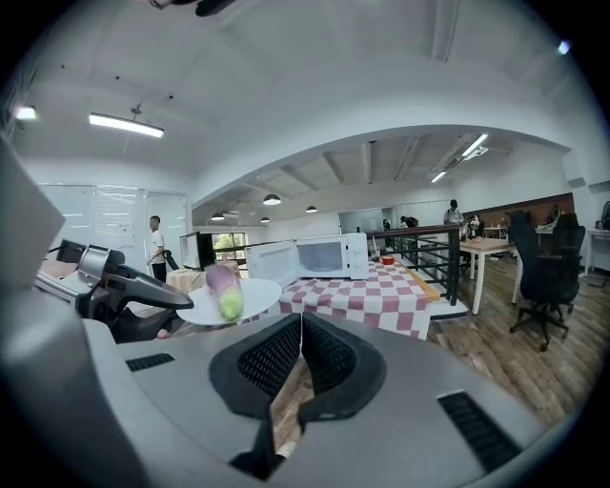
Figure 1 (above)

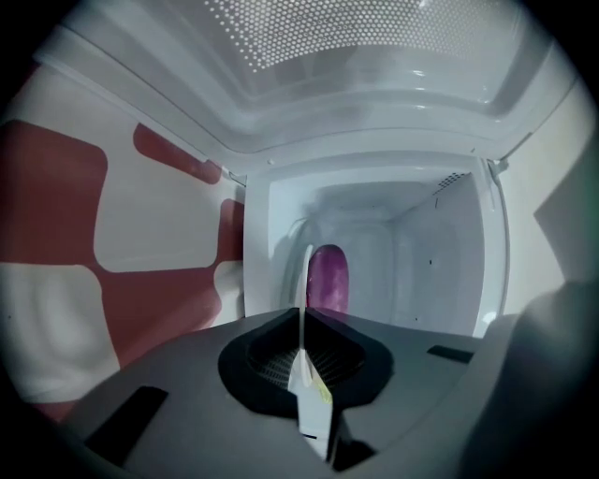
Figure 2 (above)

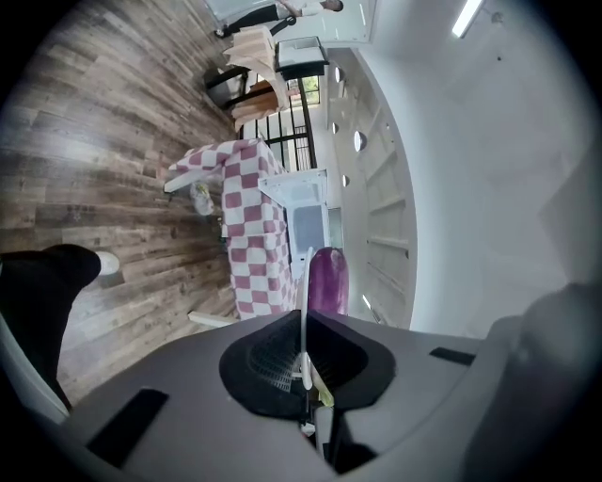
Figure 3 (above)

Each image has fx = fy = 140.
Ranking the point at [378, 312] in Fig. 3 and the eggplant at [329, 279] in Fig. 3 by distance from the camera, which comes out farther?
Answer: The point at [378, 312] in Fig. 3
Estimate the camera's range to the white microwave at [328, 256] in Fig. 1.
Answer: 0.86 meters
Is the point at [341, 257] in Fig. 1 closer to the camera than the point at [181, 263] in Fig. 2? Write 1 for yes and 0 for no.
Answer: 0
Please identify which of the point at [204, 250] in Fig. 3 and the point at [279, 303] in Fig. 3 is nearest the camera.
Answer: The point at [279, 303] in Fig. 3
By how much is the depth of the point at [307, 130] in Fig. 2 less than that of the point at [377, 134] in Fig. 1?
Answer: 1.33 meters
